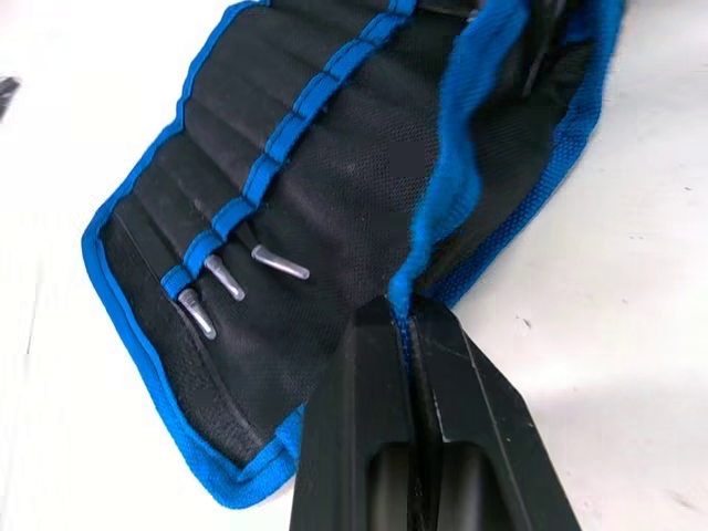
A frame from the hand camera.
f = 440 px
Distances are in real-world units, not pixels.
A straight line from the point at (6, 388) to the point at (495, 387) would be 22.4 cm long.
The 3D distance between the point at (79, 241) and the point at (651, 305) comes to 23.3 cm.
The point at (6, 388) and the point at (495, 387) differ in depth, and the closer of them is the point at (495, 387).
